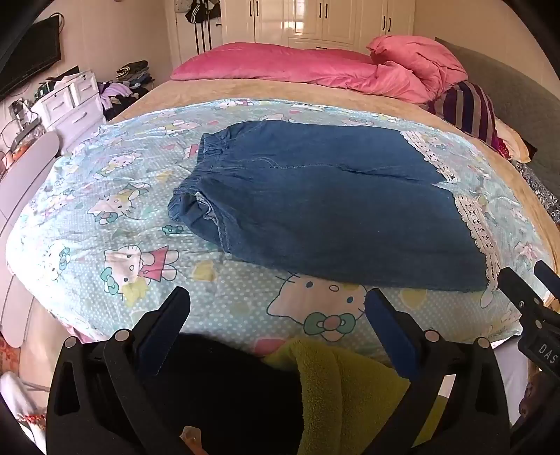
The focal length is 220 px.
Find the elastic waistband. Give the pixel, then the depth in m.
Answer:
[205,153], 0.353 m

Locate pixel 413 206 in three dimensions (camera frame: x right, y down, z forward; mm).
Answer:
(203, -35, 274)

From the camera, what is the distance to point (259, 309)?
0.635 feet

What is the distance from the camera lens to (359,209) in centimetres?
26.6

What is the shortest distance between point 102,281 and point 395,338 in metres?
0.31

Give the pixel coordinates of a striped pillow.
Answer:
(469, 108)

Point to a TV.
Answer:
(31, 59)

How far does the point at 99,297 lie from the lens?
0.631 ft

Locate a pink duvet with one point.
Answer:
(298,66)

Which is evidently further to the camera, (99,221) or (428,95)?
(428,95)

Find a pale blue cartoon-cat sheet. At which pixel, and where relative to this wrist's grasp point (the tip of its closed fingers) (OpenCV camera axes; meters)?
[104, 217], offset (-0.281, -0.056, 0.134)

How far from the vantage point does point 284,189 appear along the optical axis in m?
0.29

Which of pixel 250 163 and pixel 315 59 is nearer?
pixel 250 163

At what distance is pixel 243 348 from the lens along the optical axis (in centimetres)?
17.9

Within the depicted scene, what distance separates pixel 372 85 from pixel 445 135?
0.39 meters

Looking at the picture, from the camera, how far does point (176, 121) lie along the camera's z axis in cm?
49.9

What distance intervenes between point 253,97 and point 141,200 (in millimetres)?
538

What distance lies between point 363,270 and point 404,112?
764 mm

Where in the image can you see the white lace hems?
[476,228]

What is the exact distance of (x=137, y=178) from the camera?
1.102ft

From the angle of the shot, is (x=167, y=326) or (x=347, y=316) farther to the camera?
(x=347, y=316)

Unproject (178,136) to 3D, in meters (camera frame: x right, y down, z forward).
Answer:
(-0.234, -0.222, 0.434)

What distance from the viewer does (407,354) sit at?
0.06m
